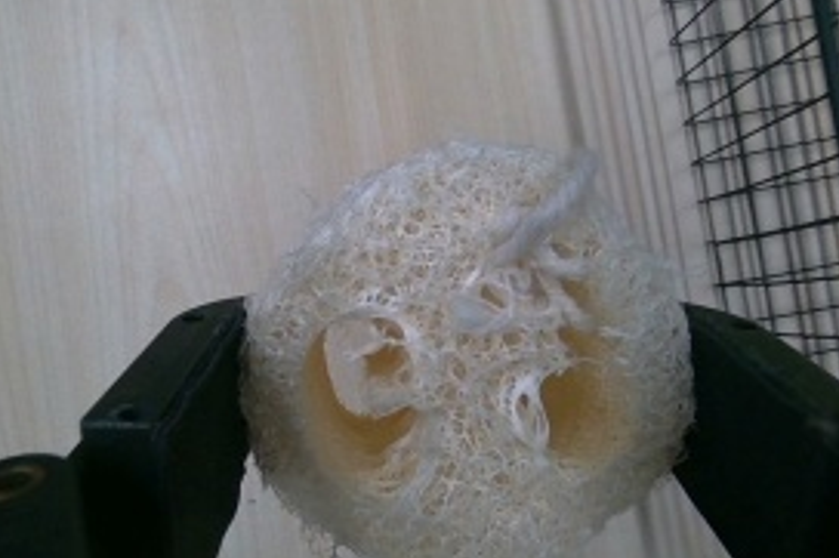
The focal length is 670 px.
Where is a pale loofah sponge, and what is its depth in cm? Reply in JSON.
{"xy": [467, 389], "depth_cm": 8.1}
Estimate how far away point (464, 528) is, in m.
0.082
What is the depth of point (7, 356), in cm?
21.7
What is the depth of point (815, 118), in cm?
21.4
